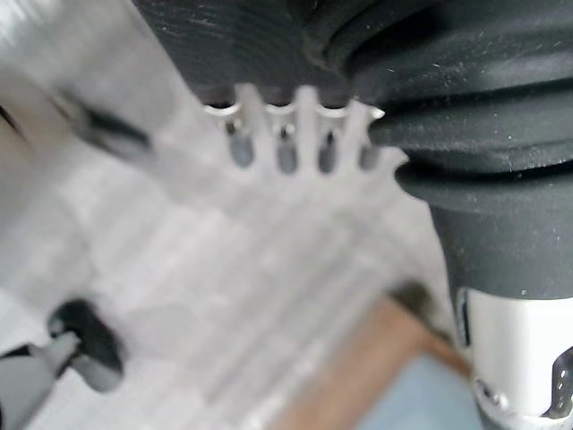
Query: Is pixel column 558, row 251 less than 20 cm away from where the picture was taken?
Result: yes
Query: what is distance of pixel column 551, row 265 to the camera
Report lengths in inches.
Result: approx. 2.7 in
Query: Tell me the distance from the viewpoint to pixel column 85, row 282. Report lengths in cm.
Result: approx. 51.2 cm
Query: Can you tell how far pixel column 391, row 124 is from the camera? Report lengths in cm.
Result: approx. 6.9 cm
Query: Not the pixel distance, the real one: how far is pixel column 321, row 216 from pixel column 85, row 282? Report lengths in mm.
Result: approx. 488 mm
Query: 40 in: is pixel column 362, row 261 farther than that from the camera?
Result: no
